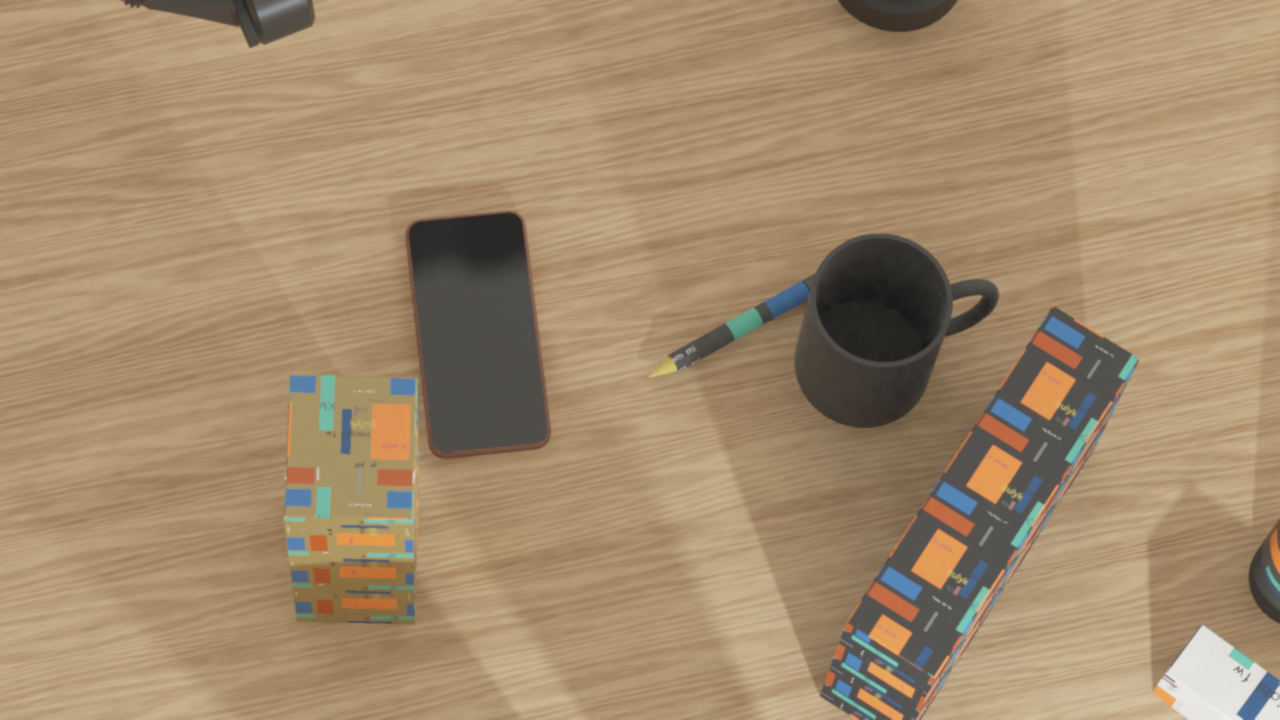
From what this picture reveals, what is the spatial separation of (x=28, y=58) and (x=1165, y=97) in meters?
0.70

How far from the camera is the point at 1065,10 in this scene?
248.4 centimetres

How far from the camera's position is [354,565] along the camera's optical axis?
7.277 feet

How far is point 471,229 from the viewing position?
2408 mm

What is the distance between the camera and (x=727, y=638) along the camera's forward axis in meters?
2.34

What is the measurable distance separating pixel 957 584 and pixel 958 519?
0.122 ft

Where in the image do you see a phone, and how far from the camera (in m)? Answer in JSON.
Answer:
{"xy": [477, 334], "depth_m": 2.386}

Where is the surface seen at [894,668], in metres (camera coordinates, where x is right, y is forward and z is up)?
(0.140, 2.198, -0.170)

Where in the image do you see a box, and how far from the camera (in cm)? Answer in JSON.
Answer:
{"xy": [352, 498], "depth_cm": 213.7}

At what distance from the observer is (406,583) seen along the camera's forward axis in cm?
225.1

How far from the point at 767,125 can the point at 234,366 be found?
360 mm

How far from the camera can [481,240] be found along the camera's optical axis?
2.41m

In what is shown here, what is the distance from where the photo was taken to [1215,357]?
7.915 ft

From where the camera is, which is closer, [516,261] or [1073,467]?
[1073,467]

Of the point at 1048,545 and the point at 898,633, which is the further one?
the point at 1048,545

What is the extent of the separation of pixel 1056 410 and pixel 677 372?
10.53 inches

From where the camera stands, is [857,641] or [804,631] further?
[804,631]

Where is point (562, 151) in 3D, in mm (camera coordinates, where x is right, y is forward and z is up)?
(-47, 2436, 127)

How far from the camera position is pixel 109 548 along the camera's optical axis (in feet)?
7.68
